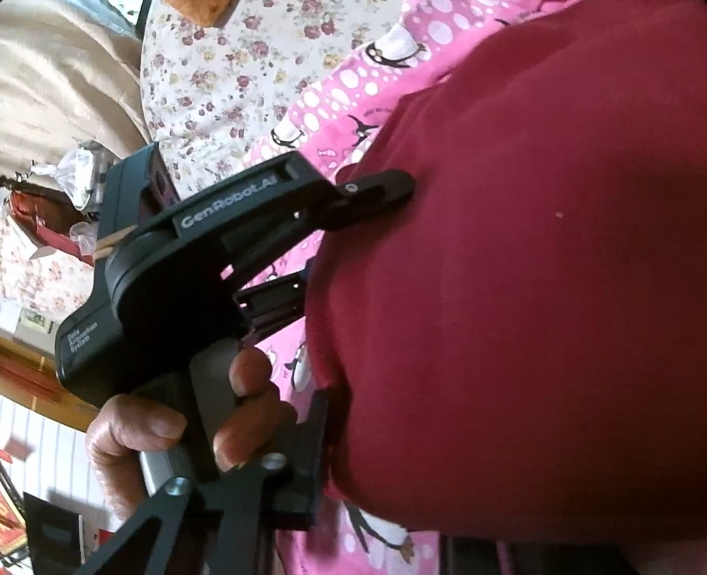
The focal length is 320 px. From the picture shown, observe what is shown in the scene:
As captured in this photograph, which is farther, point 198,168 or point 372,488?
point 198,168

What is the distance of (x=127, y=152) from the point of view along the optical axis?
2.155 feet

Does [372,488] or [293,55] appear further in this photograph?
[293,55]

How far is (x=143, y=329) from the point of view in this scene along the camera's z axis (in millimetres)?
90

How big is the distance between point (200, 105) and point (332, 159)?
1.041 ft

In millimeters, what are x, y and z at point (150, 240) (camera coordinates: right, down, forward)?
(-64, -17, 84)

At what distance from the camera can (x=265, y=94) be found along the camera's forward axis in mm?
394

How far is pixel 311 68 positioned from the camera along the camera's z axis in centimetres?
32.0

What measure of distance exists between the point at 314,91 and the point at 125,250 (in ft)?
1.011

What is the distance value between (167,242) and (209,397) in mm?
65

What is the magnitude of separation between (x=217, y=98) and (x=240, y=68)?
8.6 cm

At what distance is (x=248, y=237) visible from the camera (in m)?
0.106

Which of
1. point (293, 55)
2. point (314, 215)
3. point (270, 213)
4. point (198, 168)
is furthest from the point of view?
point (198, 168)

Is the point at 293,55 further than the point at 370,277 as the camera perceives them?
Yes

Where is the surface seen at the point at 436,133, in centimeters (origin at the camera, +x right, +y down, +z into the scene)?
(4.3, -8.1, 14.7)

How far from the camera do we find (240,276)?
11.6cm

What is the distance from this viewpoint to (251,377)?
0.120m

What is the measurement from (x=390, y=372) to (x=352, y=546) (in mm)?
81

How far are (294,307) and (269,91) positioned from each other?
0.368m

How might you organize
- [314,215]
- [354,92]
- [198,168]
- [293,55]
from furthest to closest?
[198,168]
[293,55]
[354,92]
[314,215]

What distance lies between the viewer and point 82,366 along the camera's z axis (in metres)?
0.078

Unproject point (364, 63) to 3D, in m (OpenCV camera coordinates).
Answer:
(0.011, -0.218, 0.250)

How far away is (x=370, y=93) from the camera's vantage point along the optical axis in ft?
0.902
